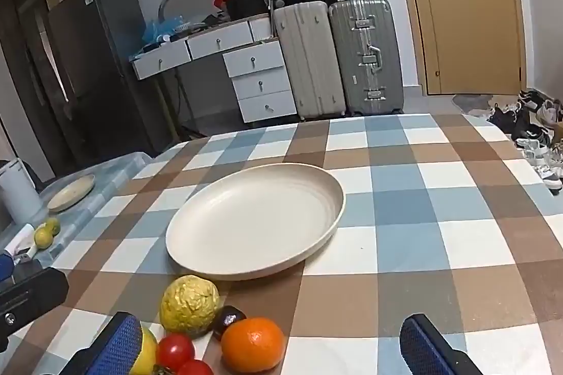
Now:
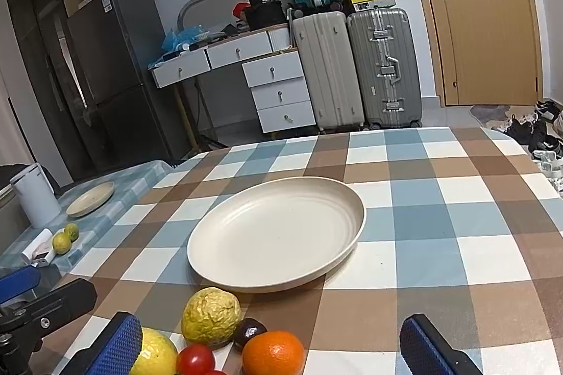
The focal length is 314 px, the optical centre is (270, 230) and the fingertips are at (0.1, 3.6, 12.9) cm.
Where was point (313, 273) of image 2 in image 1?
[292, 258]
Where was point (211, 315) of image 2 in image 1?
[189, 304]
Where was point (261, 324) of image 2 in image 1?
[239, 311]
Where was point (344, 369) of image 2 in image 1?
[325, 355]
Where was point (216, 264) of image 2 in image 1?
[195, 252]
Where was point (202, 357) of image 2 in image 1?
[181, 346]
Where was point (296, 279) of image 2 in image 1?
[275, 265]
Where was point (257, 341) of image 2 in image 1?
[236, 328]
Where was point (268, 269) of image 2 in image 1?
[246, 256]
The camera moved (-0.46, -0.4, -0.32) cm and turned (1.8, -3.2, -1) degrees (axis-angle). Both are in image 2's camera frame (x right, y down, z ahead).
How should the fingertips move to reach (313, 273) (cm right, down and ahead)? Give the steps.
Match in image 1: (292, 258)
Lens distortion: small
Without the rotation = (292, 258) rotated by (-1.8, 3.2, 1) degrees = (309, 269)
Parallax in x = 309 - 313 = -4 px, too small to triangulate
Depth by eye: about 26.2 cm
Right of the camera = (x - centre x) * depth / focal length = (313 - 270) * 26.2 / 314 = 3.6 cm
Down from the camera = (y - centre y) * depth / focal length = (273 - 230) * 26.2 / 314 = 3.6 cm
Offset = (right, down, depth) - fingertips = (3.6, 3.6, 26.2) - (0.1, 3.6, 12.9) = (3.5, 0.0, 13.3) cm
Between the fingers? no
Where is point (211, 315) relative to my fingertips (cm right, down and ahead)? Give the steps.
Match in image 1: (189, 304)
Lens distortion: small
Without the rotation = (189, 304) rotated by (-1.8, 3.2, 1) degrees = (206, 312)
Parallax in x = 206 - 211 = -5 px, too small to triangulate
Depth by eye: about 23.4 cm
Right of the camera: about -4.6 cm
Down from the camera: about 6.6 cm
Offset = (right, down, depth) - fingertips = (-4.6, 6.6, 23.4) - (0.1, 3.6, 12.9) = (-4.7, 3.0, 10.5) cm
Between the fingers? no
